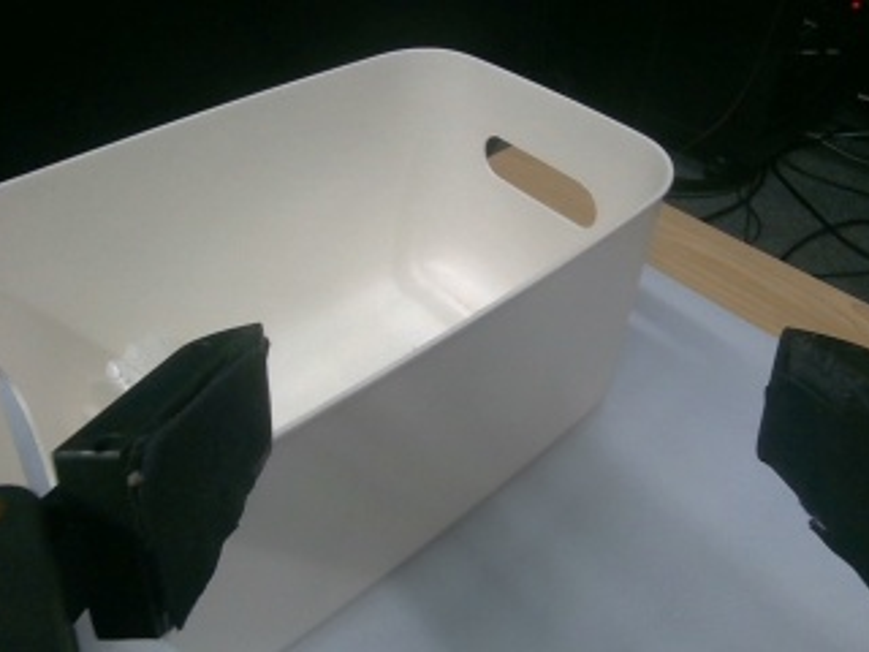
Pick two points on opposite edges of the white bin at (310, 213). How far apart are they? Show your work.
Physical size ≈ 22.5 cm
Opposite edges: (234, 104), (396, 563)
Size in the image = sqrt((396 - 234)^2 + (563 - 104)^2) = 487 px
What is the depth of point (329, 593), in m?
0.23
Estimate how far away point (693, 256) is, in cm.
44.6
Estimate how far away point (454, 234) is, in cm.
38.0
